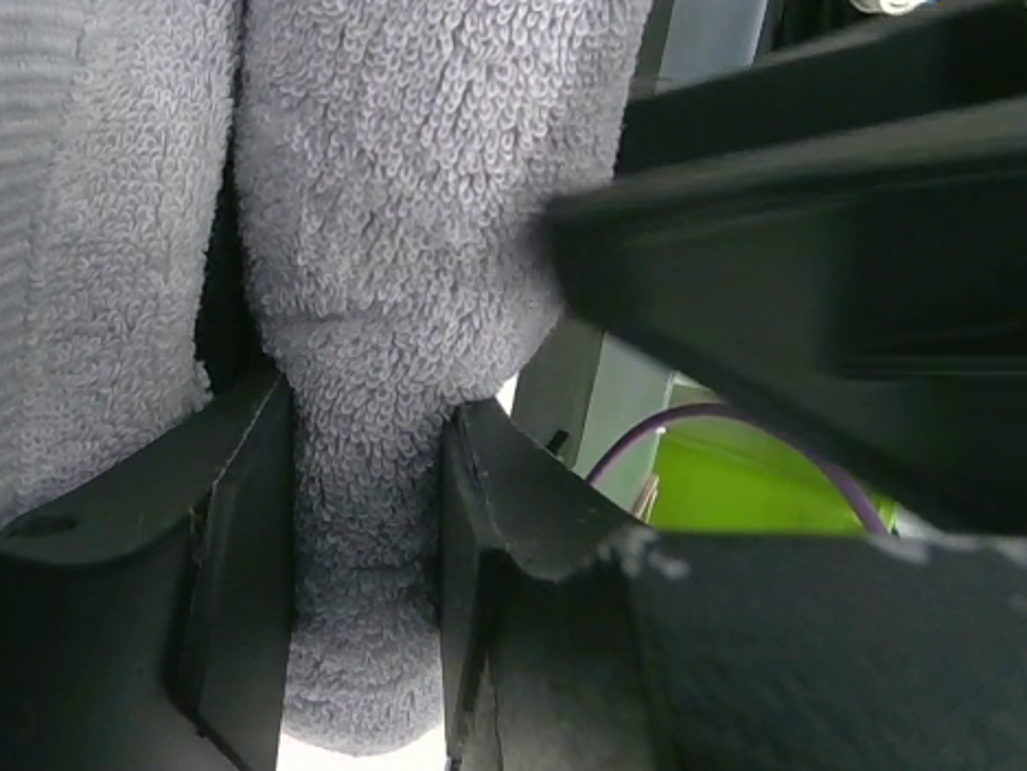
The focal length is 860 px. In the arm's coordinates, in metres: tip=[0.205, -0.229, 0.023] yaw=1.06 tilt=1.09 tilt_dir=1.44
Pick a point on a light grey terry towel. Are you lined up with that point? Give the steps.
Light grey terry towel: at (441, 38)
Spot straight below the gripper: (290, 336)
Gap right in the picture ≈ -0.012 m, ignoring height (the point only appears right of the landing spot because of the viewpoint)
Gap up in the picture ≈ 0.063 m
Picture right, in the arm's axes = (cos(yaw), sin(yaw)) = (cos(1.06), sin(1.06)) = (0.489, 0.872)
Picture up, in the arm's axes = (-sin(yaw), cos(yaw)) = (-0.872, 0.489)
Move = gap right * picture right + gap up * picture up = -0.012 * (0.489, 0.872) + 0.063 * (-0.872, 0.489) = (-0.061, 0.020) m
New position = tip + move = (0.205, -0.229) + (-0.061, 0.020) = (0.144, -0.209) m
Distance to move = sqrt((-0.061)^2 + 0.020^2) = 0.064 m
Lined up (within 0.02 m)? 0.064 >= 0.02, so no
